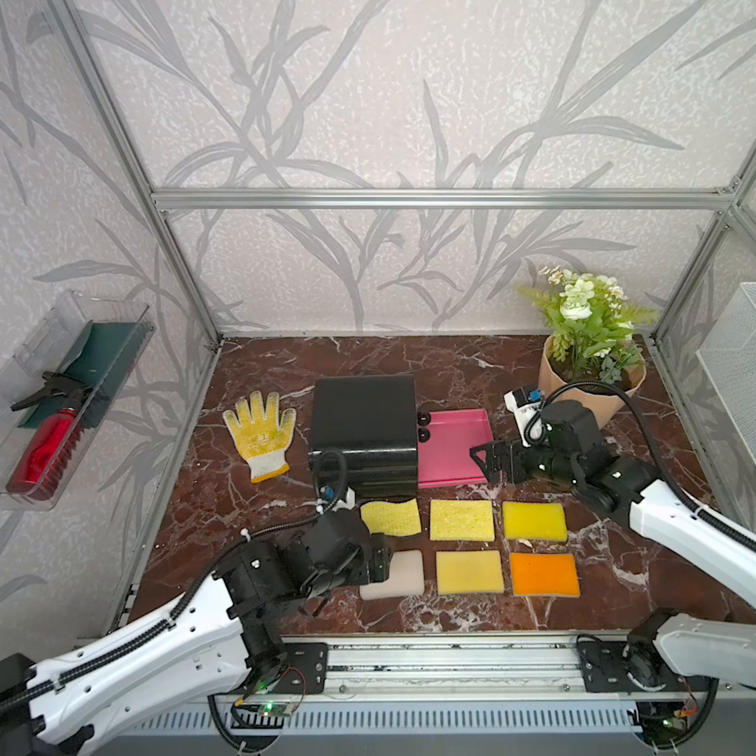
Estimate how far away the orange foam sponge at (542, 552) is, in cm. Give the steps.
Endpoints: (510, 552), (574, 552)
True size: about 11.5 cm
Size in pixels = 574 - 510 = 64 px
Focal length: about 470 px
Distance from the camera = focal length * true size / size in pixels = 470 * 11.5 / 64 = 84.5 cm
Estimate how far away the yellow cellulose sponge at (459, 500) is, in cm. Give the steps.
Endpoints: (429, 500), (489, 500)
True size: about 11.9 cm
Size in pixels = 489 - 429 = 60 px
Distance from the camera = focal length * true size / size in pixels = 470 * 11.9 / 60 = 93.2 cm
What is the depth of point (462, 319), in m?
1.241
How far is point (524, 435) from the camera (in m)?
0.708
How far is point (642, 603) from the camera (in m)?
0.817
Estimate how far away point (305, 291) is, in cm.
117.2
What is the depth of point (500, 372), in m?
1.161
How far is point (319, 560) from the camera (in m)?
0.552
